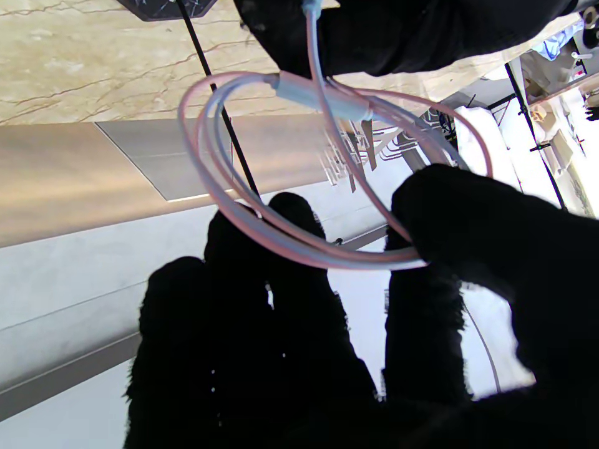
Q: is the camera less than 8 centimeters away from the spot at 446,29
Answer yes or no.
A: No
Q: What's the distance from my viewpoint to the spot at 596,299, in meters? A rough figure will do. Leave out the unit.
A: 0.04
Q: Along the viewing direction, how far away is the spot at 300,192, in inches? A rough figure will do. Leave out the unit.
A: 28
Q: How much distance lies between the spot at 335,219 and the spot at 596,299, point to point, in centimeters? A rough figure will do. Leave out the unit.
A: 73
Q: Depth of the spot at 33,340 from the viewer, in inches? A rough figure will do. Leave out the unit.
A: 16
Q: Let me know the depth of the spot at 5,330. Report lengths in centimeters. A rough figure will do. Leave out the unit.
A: 39
